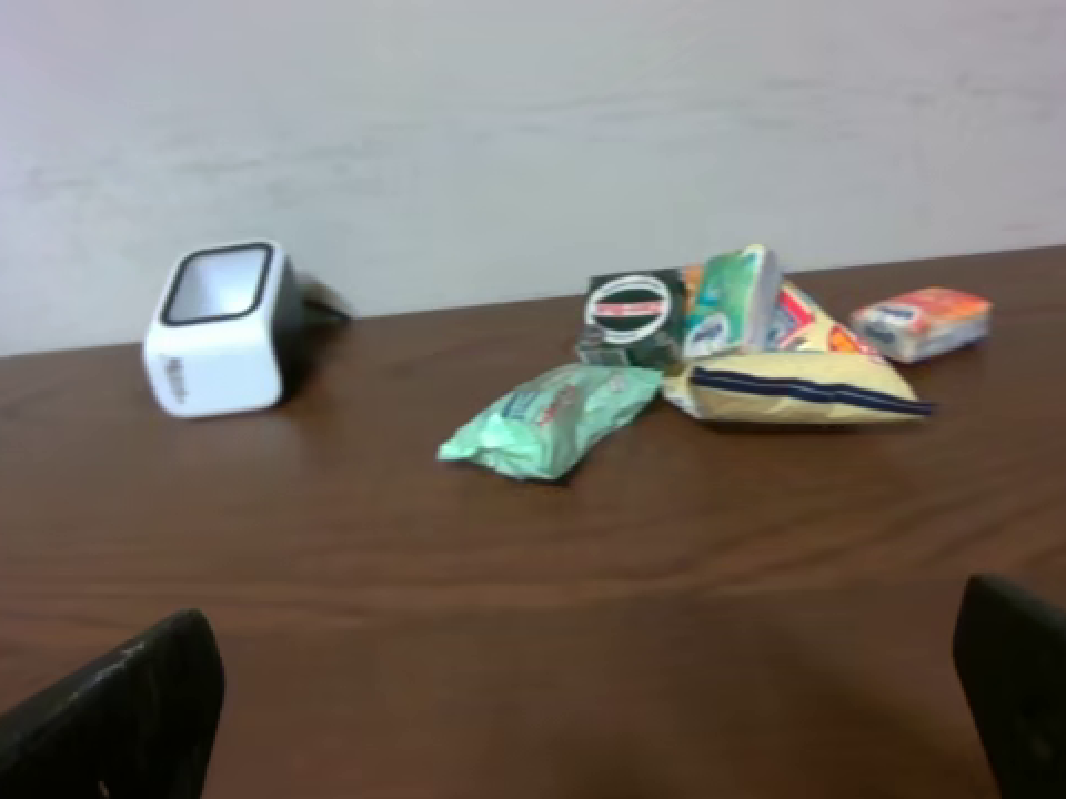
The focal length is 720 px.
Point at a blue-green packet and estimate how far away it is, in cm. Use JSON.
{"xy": [534, 433], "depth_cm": 38.5}
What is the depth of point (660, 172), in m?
0.563
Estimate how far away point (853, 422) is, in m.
0.412
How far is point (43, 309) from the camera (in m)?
0.626
